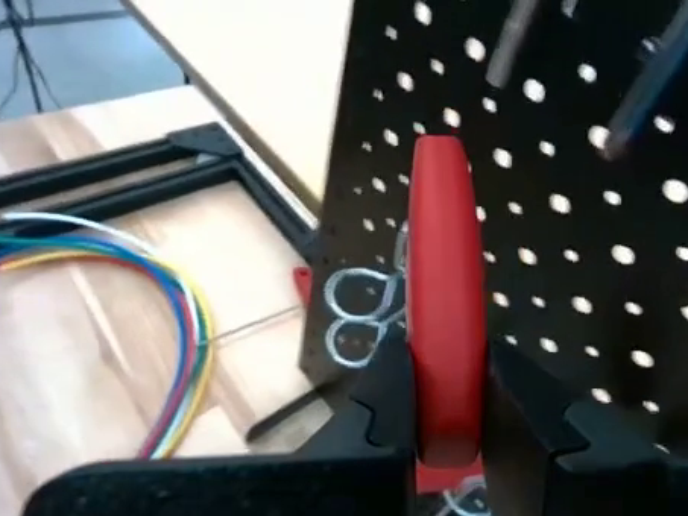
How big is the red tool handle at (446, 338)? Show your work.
Physical span ≈ 7.1 cm
Endpoints: (446, 137), (446, 466)
Span in pixels = 466 - 137 = 329 px
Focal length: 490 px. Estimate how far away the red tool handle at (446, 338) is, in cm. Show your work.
Distance = focal length · physical span / span in pixels = 490 · 7.1 / 329 = 10.6 cm
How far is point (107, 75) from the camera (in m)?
1.896
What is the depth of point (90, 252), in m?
0.430
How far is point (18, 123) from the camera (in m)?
0.519
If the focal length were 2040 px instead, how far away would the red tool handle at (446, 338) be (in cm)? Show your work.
Distance = focal length · physical span / span in pixels = 2040 · 7.1 / 329 = 44.0 cm
